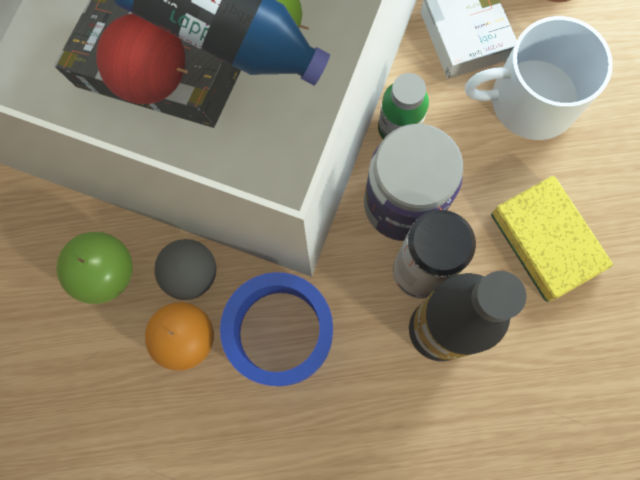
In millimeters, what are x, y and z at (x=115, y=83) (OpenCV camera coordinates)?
(-172, -132, 562)

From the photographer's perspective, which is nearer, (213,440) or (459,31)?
(213,440)

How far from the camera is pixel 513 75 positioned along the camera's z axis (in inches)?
24.02

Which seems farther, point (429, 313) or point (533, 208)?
point (533, 208)

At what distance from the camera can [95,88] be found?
668mm

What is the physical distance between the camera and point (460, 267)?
512mm

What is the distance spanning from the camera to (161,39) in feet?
1.826

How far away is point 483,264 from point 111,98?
412 mm

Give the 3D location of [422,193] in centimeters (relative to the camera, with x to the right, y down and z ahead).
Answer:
(8.3, -3.8, 54.2)

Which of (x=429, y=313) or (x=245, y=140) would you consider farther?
(x=245, y=140)

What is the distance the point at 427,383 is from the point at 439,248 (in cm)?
16.7

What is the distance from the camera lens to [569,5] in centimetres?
70.8

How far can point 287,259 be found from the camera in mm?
600

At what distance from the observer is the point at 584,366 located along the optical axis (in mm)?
624

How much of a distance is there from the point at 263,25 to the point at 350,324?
28.2 centimetres

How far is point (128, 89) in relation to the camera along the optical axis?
0.563m

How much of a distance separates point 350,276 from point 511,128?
222mm
